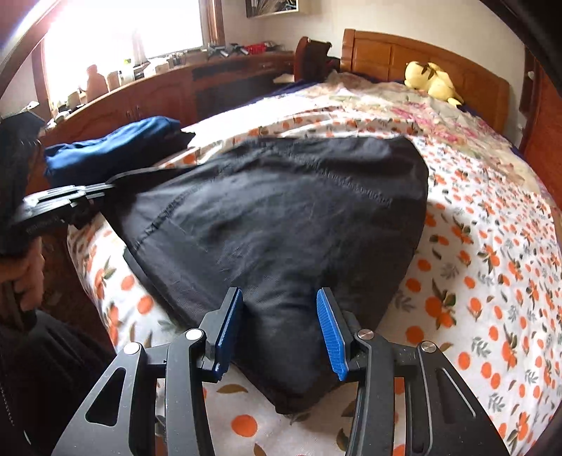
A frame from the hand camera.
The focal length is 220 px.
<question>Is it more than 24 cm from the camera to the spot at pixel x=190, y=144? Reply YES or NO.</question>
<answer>YES</answer>
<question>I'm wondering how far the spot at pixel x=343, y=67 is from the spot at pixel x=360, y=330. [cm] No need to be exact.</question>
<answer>197</answer>
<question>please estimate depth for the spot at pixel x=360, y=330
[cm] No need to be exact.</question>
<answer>8</answer>
